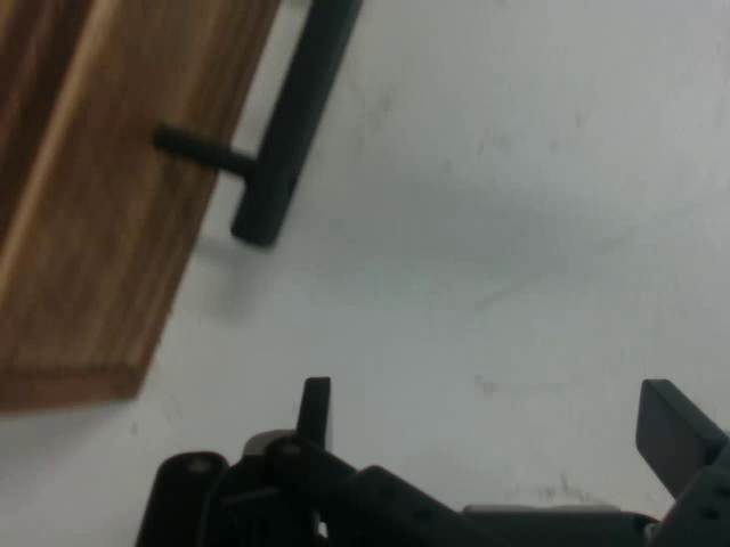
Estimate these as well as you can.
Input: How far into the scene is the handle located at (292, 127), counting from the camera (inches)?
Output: Approximately 10.1 in
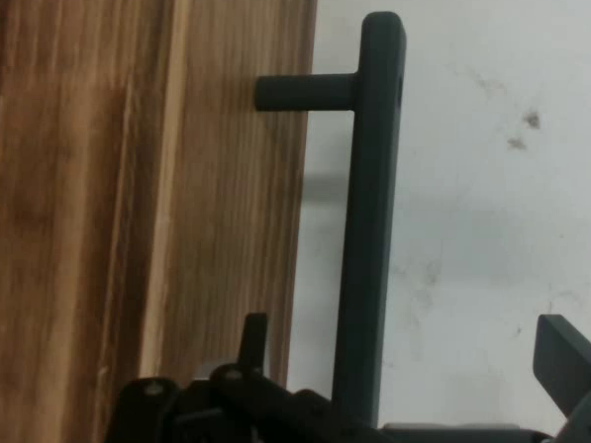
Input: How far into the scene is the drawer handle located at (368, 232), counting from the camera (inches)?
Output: Approximately 8.2 in
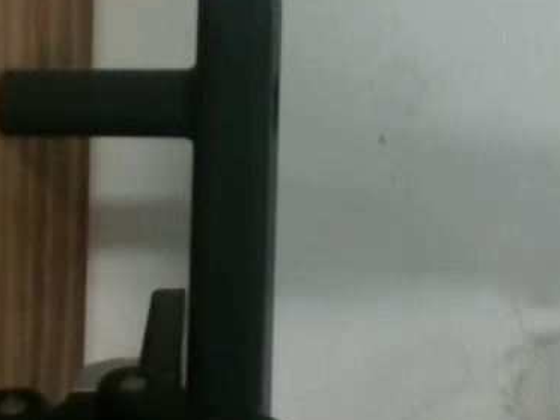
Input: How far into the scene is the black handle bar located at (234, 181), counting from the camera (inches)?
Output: Approximately 5.9 in
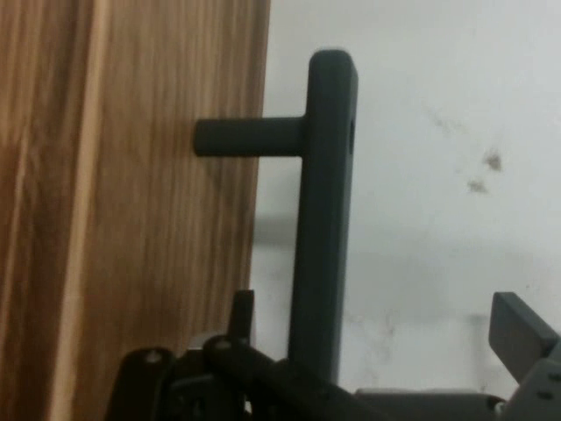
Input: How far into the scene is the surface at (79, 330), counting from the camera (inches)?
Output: Approximately 5.2 in
